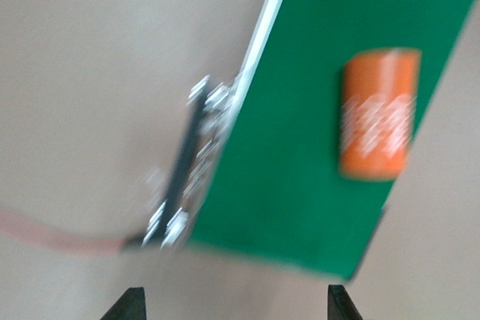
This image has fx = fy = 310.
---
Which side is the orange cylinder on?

right

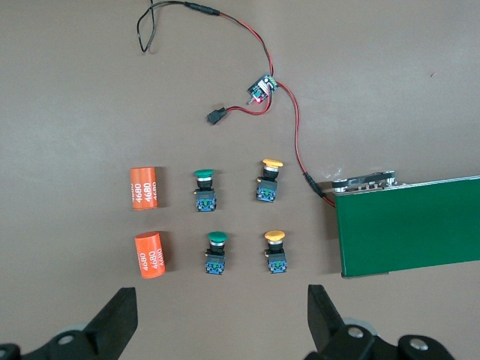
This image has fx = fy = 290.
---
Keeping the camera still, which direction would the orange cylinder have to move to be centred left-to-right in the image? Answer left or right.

right

